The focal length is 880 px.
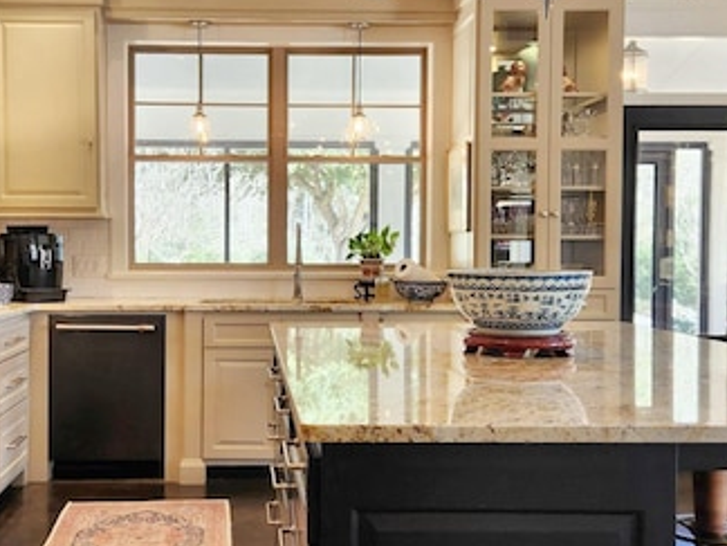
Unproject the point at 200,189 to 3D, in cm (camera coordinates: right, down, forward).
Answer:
(-98, -50, 520)

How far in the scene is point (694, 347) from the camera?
2.49 metres

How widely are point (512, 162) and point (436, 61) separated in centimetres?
85

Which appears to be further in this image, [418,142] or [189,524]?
[418,142]

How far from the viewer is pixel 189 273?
5.13 meters

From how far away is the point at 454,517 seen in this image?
1.37 metres

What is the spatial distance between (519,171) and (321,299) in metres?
1.30

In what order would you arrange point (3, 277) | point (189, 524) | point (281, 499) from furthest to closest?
1. point (3, 277)
2. point (189, 524)
3. point (281, 499)

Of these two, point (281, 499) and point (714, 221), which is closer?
point (281, 499)

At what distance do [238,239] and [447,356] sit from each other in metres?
3.23

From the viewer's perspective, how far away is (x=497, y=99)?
4.83 metres

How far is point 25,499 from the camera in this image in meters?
4.04

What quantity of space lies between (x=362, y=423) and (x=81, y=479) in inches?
140

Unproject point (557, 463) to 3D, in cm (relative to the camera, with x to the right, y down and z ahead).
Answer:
(29, 29, 138)

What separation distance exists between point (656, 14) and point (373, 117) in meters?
1.69

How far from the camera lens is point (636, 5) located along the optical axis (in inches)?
208

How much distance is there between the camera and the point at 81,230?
4.95 meters

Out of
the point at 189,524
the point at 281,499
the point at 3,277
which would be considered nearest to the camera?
the point at 281,499

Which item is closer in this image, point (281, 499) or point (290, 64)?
point (281, 499)

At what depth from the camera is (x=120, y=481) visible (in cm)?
443

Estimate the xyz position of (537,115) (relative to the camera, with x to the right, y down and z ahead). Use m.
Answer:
(0.90, -0.83, 4.81)

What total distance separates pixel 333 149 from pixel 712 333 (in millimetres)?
2450

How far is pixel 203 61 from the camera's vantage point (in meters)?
5.19
